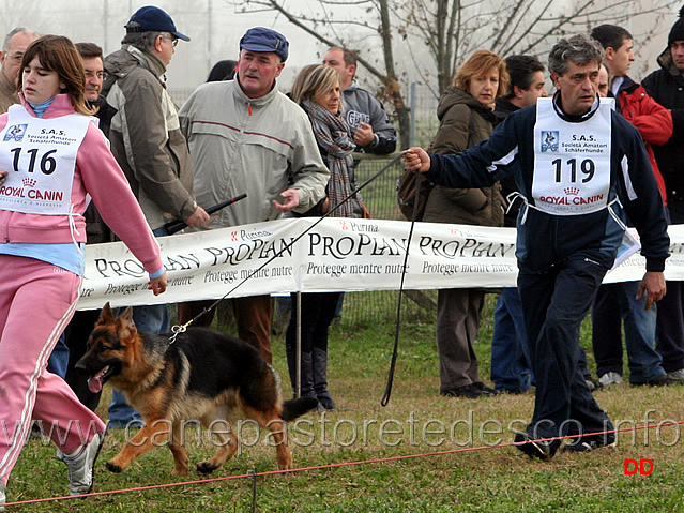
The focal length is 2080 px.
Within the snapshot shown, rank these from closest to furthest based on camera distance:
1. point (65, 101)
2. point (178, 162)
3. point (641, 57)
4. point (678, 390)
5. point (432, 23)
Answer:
point (65, 101), point (178, 162), point (678, 390), point (432, 23), point (641, 57)

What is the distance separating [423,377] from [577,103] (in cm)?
819

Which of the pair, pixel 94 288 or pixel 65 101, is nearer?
pixel 65 101

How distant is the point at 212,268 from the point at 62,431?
5123 mm

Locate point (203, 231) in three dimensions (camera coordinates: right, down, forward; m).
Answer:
(-0.98, -0.17, 14.71)

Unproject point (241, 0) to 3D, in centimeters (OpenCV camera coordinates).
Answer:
(-139, -353, 2867)

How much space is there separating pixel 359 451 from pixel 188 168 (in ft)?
8.73

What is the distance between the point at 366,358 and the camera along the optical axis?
21.0 metres

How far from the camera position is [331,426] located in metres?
14.1

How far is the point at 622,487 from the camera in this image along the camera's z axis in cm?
1046

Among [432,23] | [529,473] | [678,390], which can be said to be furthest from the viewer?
[432,23]

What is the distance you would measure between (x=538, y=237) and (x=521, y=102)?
5.79 metres

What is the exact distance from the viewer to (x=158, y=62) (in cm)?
1388

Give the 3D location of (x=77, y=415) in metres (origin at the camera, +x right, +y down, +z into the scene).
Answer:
(-1.25, 0.75, 9.84)

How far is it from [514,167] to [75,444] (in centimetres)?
339

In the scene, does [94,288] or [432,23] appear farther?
[432,23]

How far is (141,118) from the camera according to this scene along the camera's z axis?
525 inches

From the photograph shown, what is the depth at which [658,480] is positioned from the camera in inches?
424

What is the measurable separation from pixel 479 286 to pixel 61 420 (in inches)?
305

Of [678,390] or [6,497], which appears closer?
[6,497]

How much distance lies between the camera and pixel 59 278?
30.3 ft

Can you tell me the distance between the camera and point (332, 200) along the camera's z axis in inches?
628

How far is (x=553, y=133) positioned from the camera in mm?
11500
